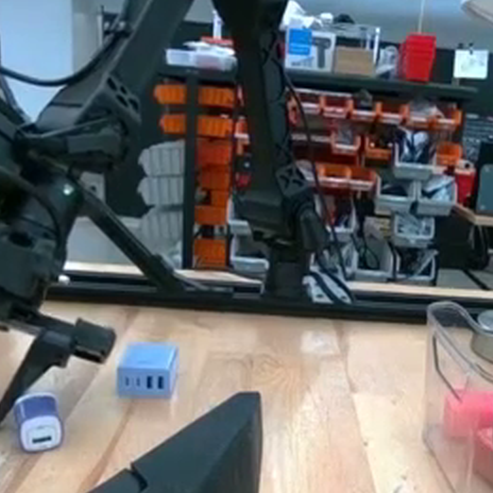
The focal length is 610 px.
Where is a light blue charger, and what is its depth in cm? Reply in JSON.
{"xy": [150, 357], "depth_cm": 53.2}
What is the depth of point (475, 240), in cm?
283.8
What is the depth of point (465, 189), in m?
2.40
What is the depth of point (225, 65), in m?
2.50
